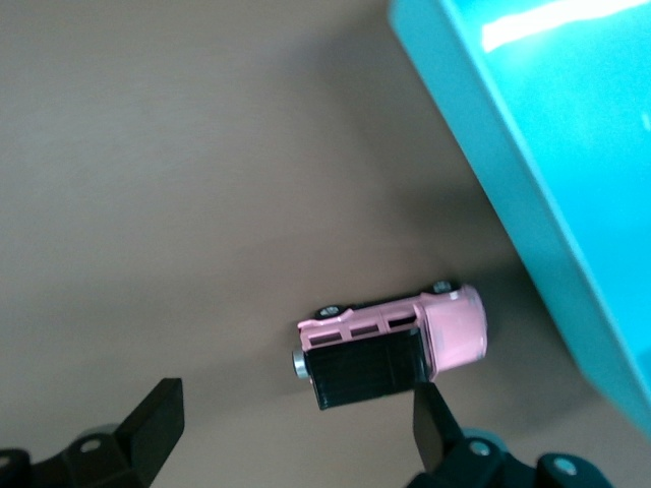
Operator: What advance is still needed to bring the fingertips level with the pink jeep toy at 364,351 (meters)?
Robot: 0.076 m.
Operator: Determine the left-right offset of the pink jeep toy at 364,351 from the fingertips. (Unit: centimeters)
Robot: 3.4 cm to the right.
